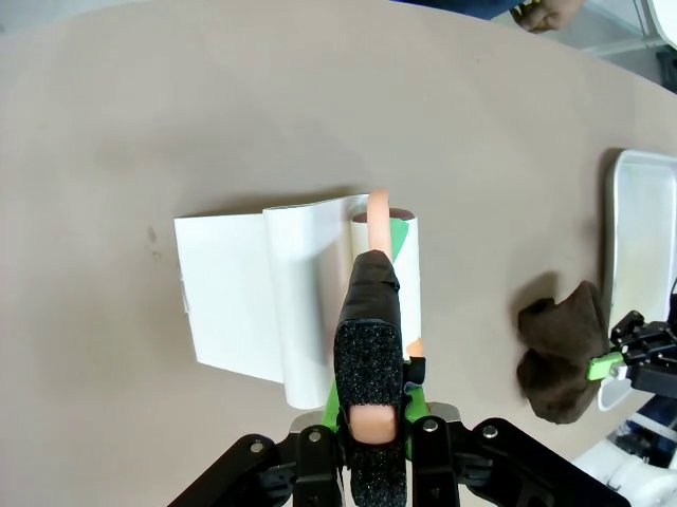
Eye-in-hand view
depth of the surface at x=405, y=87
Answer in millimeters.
277
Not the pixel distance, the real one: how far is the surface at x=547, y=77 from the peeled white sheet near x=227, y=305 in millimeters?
374
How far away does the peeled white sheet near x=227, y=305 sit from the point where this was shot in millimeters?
223
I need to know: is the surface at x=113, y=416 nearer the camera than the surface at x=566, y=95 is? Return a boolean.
True
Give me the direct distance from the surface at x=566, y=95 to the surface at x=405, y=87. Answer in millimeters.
213
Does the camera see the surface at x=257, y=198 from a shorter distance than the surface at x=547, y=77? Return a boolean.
True
